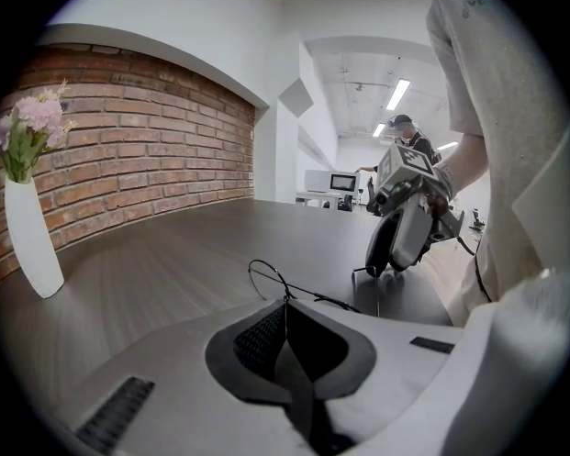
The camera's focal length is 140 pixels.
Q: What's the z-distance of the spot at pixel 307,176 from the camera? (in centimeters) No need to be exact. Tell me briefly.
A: 159 centimetres, roughly.
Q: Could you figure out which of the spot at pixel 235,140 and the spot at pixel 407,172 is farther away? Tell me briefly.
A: The spot at pixel 235,140, by depth.
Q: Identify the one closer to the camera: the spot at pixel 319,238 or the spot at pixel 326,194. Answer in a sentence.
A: The spot at pixel 319,238 is closest.
